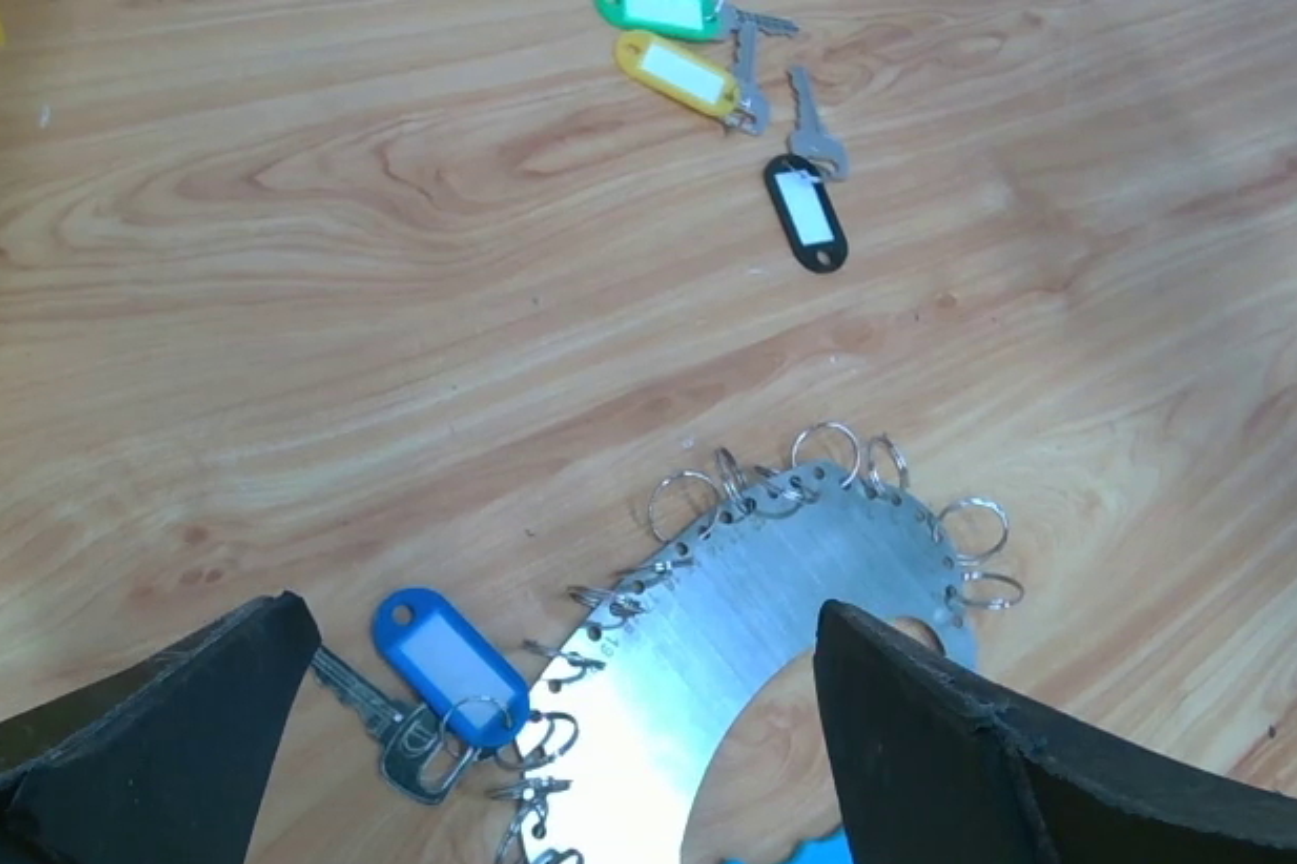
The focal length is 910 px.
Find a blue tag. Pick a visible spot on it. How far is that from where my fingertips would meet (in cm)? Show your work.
Where the fingertips would meet: at (550, 619), depth ≈ 14.9 cm
Blue tag: at (446, 663), depth ≈ 23.5 cm
Forward = object depth − fingertip depth = 23.5 − 14.9 = 8.6 cm
Right of the fingertips ≈ -2.8 cm
Down from the fingertips ≈ 2.1 cm
Total distance = √(forward² + right² + down²) = √(8.6² + (-2.8)² + 2.1²) = 9.3 cm
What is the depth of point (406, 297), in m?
0.270
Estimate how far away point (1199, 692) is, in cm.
31.9
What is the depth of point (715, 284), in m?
0.308
